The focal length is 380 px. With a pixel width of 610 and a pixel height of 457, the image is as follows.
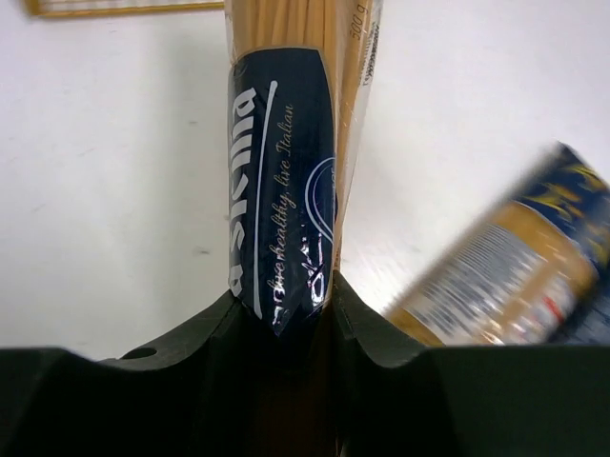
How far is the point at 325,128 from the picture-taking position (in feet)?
0.40

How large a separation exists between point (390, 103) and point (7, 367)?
0.931 feet

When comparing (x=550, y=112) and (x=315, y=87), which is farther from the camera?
(x=550, y=112)

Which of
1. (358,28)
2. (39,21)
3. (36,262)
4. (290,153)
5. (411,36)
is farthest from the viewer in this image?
(411,36)

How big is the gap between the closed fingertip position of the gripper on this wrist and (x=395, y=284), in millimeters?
123

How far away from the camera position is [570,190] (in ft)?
0.84

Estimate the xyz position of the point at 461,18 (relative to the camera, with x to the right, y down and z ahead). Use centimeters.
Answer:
(12.8, -17.6, 30.7)

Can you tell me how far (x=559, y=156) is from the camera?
0.28 meters

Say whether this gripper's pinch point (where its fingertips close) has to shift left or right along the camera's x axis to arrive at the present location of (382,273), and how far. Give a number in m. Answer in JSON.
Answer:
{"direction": "right", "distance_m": 0.056}

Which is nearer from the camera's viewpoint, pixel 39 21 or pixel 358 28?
pixel 358 28

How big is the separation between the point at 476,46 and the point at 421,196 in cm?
14.3

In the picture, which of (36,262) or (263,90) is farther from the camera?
(36,262)

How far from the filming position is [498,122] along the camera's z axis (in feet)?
0.96

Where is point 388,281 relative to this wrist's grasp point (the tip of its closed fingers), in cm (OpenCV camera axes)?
(6.0, 1.4, 10.3)

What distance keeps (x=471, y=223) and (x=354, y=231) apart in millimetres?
88

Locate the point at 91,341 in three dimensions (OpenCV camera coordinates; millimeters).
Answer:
(-125, 64, 216)

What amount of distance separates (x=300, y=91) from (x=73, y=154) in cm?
18.4

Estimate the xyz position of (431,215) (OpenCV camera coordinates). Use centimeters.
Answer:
(8.8, -1.1, 26.7)

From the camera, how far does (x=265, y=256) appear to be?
0.11 m

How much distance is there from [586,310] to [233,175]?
23.7 centimetres

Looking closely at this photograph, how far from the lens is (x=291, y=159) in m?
0.12

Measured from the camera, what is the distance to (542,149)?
0.29 metres

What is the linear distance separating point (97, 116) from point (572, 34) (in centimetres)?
38.7

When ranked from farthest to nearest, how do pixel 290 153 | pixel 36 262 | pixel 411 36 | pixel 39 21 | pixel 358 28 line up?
pixel 411 36
pixel 39 21
pixel 36 262
pixel 358 28
pixel 290 153

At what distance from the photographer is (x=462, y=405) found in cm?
3.1

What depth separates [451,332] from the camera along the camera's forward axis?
223mm

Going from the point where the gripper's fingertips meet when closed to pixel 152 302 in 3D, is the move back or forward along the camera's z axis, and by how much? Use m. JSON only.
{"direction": "forward", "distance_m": 0.076}
